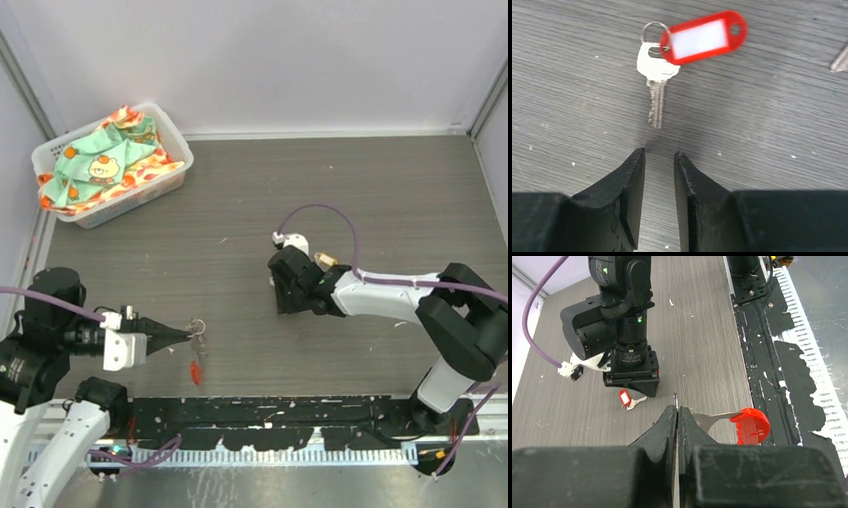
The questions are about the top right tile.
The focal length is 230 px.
Distance from the fingertips to the red tag at pixel [702, 36]: 0.08 meters.
Projected onto the approach axis, the distance from the fingertips to the silver key at pixel [655, 79] comes to 0.03 meters.
